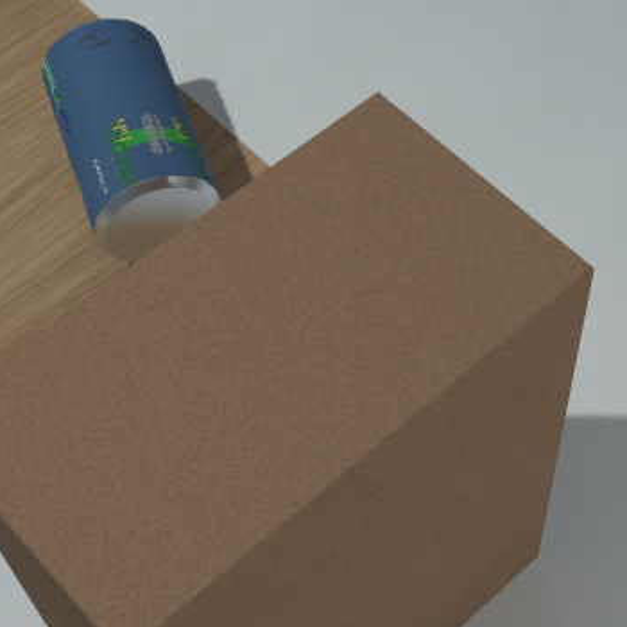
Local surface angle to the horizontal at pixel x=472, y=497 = 90°
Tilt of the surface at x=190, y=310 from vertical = 90°
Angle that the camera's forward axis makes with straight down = 33°
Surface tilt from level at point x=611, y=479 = 0°
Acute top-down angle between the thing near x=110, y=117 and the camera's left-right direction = 71°
